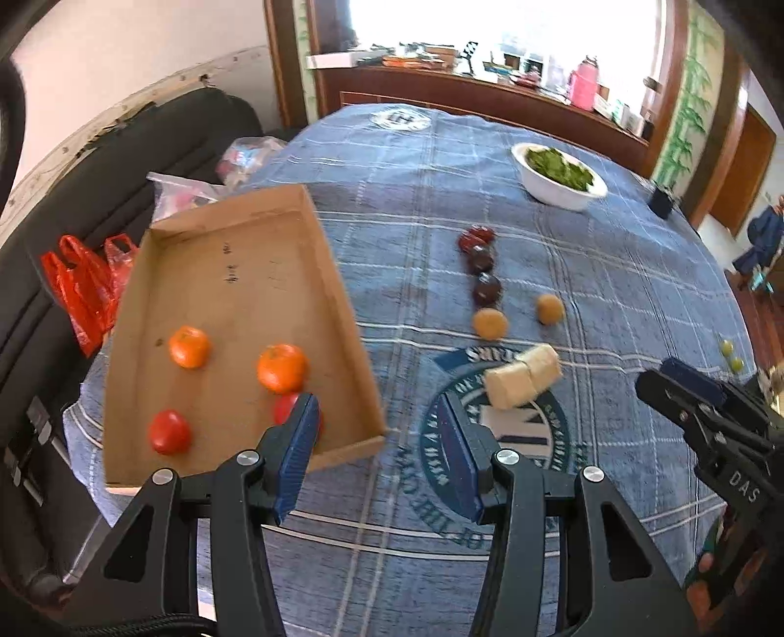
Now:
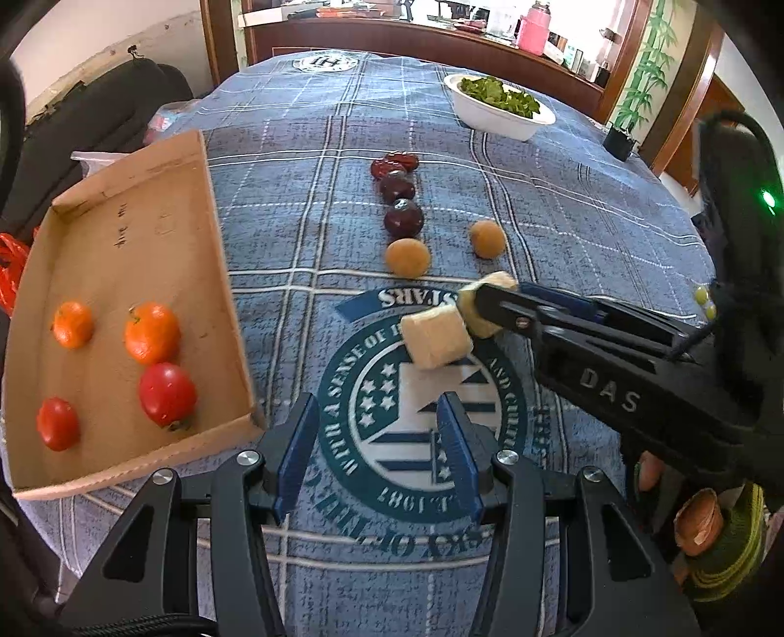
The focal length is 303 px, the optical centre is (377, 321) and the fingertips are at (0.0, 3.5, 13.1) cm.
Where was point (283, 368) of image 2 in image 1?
[395, 404]
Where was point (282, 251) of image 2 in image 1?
[390, 309]
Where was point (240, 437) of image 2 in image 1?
[365, 455]
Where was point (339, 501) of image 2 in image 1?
[432, 505]
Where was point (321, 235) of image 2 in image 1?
[421, 299]
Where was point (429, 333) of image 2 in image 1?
[505, 383]
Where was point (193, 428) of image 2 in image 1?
[321, 446]
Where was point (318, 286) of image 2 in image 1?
[421, 341]
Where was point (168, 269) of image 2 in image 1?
[287, 312]
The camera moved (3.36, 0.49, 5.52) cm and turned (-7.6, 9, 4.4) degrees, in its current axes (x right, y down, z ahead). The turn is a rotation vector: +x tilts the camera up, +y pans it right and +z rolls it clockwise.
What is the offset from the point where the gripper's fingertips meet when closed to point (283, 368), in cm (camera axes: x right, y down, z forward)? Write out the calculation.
In image 1: (395, 404)
Lens distortion: small
With the camera's turn undone = (395, 404) rotated by (7.6, -9, -4.4) degrees = (352, 362)
Shift in x = 352 - 283 = 69 px
Pixels from centre = 352 - 377 = -25 px
Depth = (focal length · move right - pixels from centre · move ahead) / shift = (303 · 3.36 - (-25) · 5.52) / 69 = (1018.08 - (-138)) / 69 = 1156.08 / 69 = 16.8 cm
Right of the camera ≈ -5.4 cm
Down from the camera ≈ 2.7 cm
Offset = (right, down, depth) - fingertips = (-5.4, 2.7, 16.8) - (0.0, 3.5, 13.1) = (-5.4, -0.8, 3.7) cm
Would the fingertips close on that exact spot? no
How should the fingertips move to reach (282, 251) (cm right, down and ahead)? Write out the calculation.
In image 1: (390, 309)
Lens distortion: too large to triangulate
Estimated depth ≈ 19.9 cm
Right of the camera ≈ -6.5 cm
Down from the camera ≈ -4.8 cm
Offset = (right, down, depth) - fingertips = (-6.5, -4.8, 19.9) - (0.0, 3.5, 13.1) = (-6.5, -8.3, 6.8) cm
Would the fingertips close on that exact spot? no
